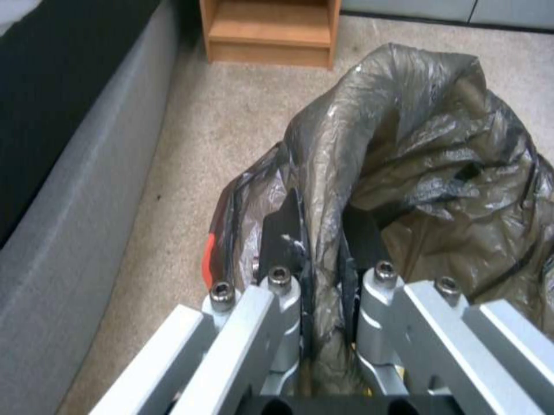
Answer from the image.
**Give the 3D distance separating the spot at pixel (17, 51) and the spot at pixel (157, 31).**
Roughly 43.1 centimeters.

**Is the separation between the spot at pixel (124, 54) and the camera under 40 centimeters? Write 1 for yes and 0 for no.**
0

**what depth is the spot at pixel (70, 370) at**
Approximately 41.7 centimeters.

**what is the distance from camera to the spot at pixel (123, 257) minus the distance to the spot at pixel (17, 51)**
Close to 23.2 centimeters.

